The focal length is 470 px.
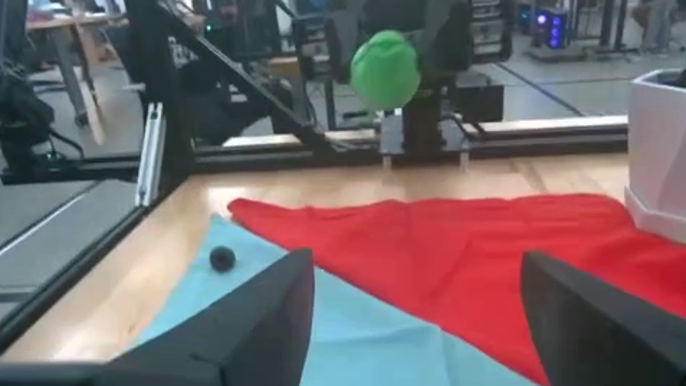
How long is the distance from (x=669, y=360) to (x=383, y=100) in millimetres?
281

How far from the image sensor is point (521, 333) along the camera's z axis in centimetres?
31.7

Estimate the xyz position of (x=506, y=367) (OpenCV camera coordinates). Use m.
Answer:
(0.104, 0.110, 0.286)

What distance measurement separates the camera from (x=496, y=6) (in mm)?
382

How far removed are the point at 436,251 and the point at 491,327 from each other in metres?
0.112

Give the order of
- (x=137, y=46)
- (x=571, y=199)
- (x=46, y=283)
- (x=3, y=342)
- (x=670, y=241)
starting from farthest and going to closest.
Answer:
(x=137, y=46), (x=571, y=199), (x=46, y=283), (x=670, y=241), (x=3, y=342)

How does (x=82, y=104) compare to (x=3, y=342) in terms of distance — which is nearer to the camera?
(x=3, y=342)

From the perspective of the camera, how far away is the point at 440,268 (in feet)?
1.316

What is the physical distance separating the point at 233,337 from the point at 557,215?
0.472 meters

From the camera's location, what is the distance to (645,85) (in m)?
0.399

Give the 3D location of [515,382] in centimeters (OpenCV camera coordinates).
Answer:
(10.5, 11.5, 27.4)

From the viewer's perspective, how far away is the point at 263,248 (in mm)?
469

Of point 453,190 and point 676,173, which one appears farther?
point 453,190

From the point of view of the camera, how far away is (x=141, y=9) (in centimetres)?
62.9

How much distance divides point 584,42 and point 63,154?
4.846 m

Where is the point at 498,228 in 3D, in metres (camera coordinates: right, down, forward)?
(0.156, 0.035, 0.459)

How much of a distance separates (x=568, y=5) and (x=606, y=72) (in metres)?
0.772

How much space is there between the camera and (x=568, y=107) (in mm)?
3841

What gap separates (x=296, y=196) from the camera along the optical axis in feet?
1.974

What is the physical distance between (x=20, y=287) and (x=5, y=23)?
1.915 meters

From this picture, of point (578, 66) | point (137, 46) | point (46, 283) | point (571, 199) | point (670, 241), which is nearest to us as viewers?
point (670, 241)

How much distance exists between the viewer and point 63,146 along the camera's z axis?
0.861m

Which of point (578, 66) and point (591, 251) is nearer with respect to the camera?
point (591, 251)
